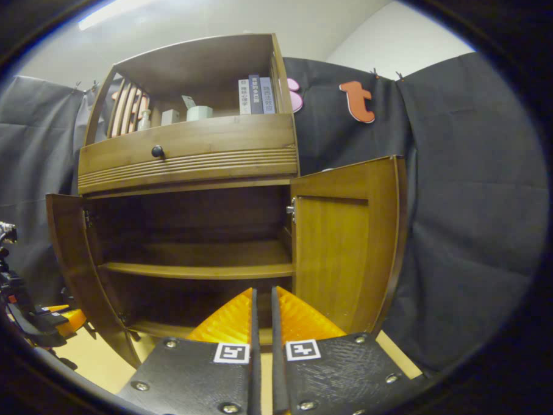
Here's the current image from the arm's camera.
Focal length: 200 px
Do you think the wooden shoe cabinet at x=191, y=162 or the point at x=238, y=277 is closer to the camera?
The wooden shoe cabinet at x=191, y=162
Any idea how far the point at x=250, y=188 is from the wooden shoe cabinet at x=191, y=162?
39 cm
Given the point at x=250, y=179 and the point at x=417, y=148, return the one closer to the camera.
The point at x=250, y=179
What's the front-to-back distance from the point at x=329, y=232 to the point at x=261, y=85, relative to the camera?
31 cm
